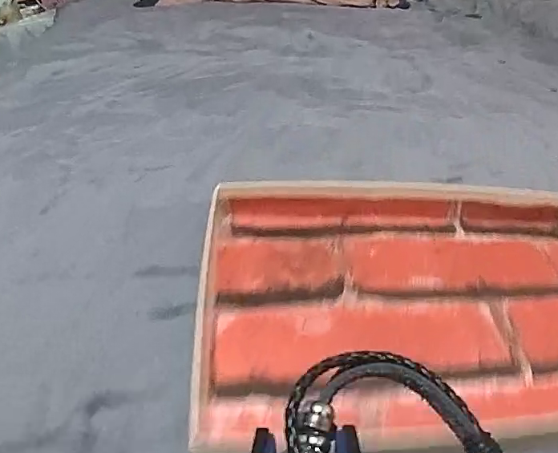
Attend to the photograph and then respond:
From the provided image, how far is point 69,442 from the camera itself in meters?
0.242

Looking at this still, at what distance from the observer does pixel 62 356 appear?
0.293 meters

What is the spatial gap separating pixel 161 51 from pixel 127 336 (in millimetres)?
681

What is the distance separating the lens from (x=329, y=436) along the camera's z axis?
0.113 m

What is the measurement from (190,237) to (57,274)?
0.112 m

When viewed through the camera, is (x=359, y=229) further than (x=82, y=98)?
No

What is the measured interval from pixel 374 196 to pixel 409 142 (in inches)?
6.66

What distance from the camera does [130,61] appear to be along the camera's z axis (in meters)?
0.811

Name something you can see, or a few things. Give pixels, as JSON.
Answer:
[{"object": "braided bracelet", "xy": [404, 394]}]

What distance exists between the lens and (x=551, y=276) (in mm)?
370

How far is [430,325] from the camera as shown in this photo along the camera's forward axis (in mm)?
322

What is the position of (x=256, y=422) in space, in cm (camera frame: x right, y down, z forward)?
(-1.3, 10.8, 26.0)

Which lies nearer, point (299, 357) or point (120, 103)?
point (299, 357)

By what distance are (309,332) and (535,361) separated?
0.158 metres

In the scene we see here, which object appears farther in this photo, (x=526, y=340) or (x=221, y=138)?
(x=221, y=138)

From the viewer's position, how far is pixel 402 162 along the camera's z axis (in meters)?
0.517

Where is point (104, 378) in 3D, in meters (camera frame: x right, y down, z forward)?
(-0.108, 0.090, 0.280)

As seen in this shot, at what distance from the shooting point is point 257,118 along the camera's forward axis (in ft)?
1.957
